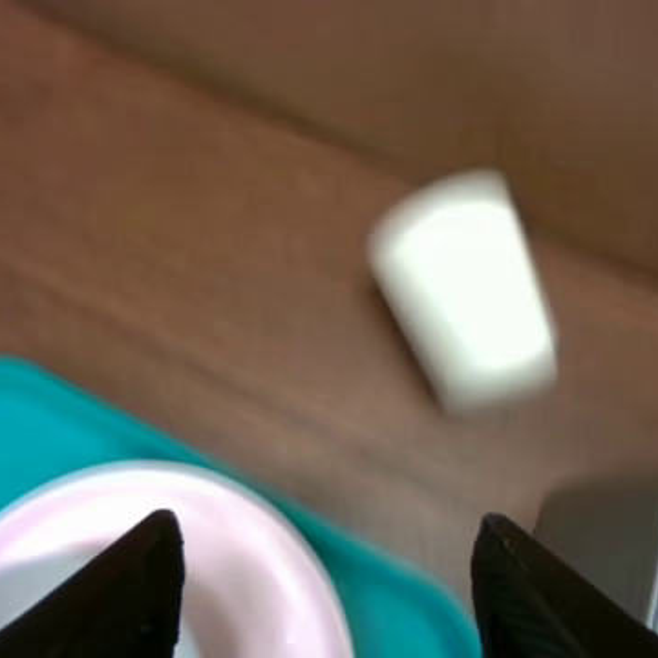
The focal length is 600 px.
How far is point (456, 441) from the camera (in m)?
0.298
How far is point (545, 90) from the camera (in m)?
0.267
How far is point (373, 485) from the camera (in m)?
0.288
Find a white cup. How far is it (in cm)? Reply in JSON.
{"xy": [465, 313], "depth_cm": 27.7}
